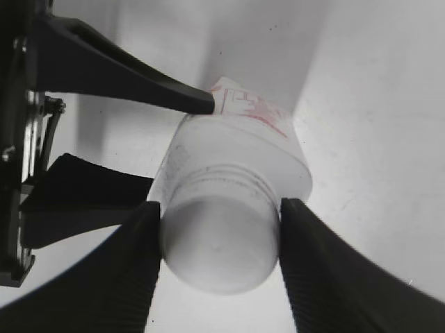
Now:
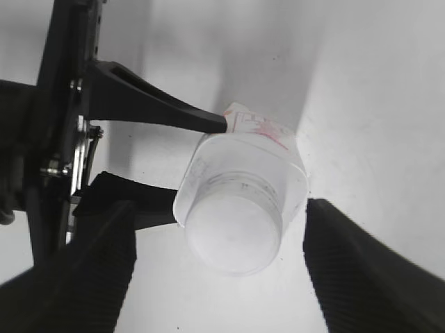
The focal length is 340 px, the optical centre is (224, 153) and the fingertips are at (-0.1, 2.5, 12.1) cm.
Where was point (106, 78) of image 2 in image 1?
[60, 39]
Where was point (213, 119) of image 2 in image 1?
[197, 97]
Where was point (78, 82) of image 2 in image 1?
[23, 41]
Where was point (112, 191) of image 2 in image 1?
[75, 179]
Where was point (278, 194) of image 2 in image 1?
[275, 194]
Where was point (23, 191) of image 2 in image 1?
out of view
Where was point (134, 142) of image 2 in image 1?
[107, 118]
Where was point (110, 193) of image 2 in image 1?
[71, 182]
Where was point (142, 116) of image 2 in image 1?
[108, 90]
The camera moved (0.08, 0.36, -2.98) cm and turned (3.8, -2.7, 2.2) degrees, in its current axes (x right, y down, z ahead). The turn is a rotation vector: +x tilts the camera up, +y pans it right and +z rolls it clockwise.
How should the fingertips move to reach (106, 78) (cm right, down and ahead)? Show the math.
Match in image 1: (60, 39)
Lens distortion: small
With the camera's turn undone = (60, 39) rotated by (-3.8, 2.7, -2.2) degrees = (79, 71)
Parallax in x = 79 - 106 = -27 px
Pixels from centre = 79 - 224 = -145 px
Depth = (focal length × move right - pixels from centre × move ahead) / parallax = (340 × 0.08 - (-145) × (-2.98)) / (-27) = (27.2 - 432.1) / (-27) = -404.9 / (-27) = 15.0 cm
Right of the camera = (x - centre x) × depth / focal length = (106 - 224) × 15.0 / 340 = -5.2 cm
Down from the camera = (y - centre y) × depth / focal length = (78 - 153) × 15.0 / 340 = -3.3 cm
From the fingertips = (right, down, depth) - fingertips = (-5.2, -3.3, 15.0) - (-0.1, 2.5, 12.1) = (-5.1, -5.8, 2.9) cm
Is that point where the fingertips would close? no
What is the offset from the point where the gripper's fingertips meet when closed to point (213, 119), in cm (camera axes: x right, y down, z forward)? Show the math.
Match in image 1: (197, 97)
Lens distortion: small
With the camera's turn undone = (197, 97) rotated by (-3.8, 2.7, -2.2) degrees = (212, 121)
Parallax in y = 121 - 119 = 2 px, too small to triangulate
Estimated depth ≈ 17.3 cm
Right of the camera = (x - centre x) × depth / focal length = (213 - 224) × 17.3 / 340 = -0.6 cm
Down from the camera = (y - centre y) × depth / focal length = (119 - 153) × 17.3 / 340 = -1.7 cm
From the fingertips = (right, down, depth) - fingertips = (-0.6, -1.7, 17.3) - (-0.1, 2.5, 12.1) = (-0.5, -4.2, 5.2) cm
Is that point where the fingertips would close? no
